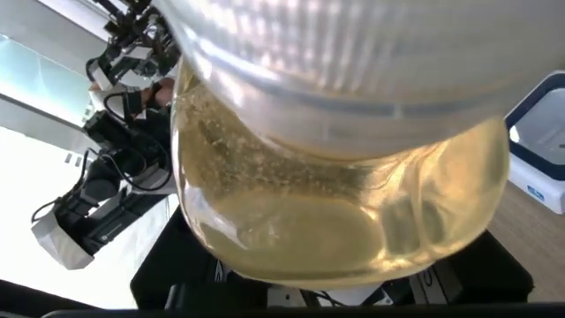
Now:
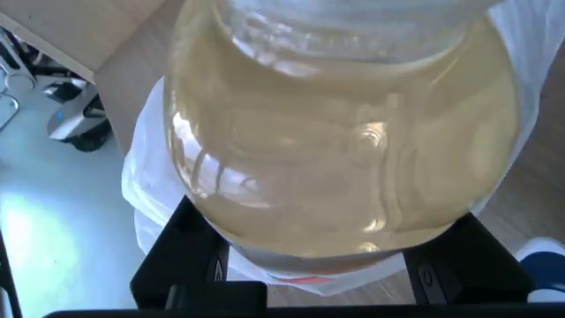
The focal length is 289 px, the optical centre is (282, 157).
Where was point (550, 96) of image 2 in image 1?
out of view
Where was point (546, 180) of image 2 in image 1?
out of view
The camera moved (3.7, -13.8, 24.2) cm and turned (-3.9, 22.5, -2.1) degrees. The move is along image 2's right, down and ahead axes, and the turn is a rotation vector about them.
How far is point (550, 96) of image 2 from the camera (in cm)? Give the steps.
Same point in image 1: out of view, so can't triangulate
Estimated depth ≈ 20.4 cm
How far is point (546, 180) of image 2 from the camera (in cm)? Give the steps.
Same point in image 1: out of view, so can't triangulate
Estimated depth ≈ 18.5 cm
